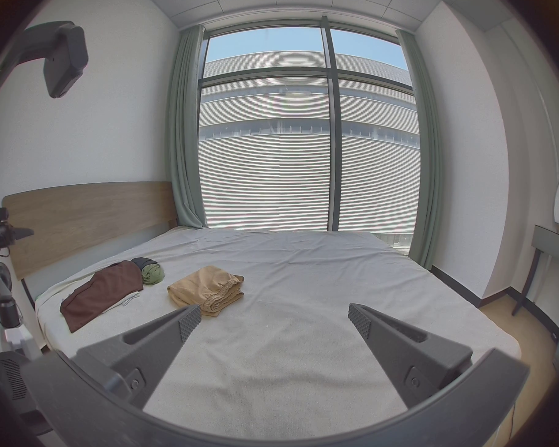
The camera is separated from pixel x=184, y=231 by 4.3 feet.
Along the camera's viewing axis, pixel x=335, y=241 is 3.8 feet out.
Looking at pixel x=239, y=282 and pixel x=391, y=129, what sits nearer the lens is pixel x=239, y=282.
The actual distance between pixel x=335, y=241 and pixel x=191, y=206 is close to 4.5 feet.
The estimated depth of pixel x=305, y=105 from the camera is 4.5 feet.
Of pixel x=191, y=206 and pixel x=187, y=268, the one sitting further away is pixel x=191, y=206.
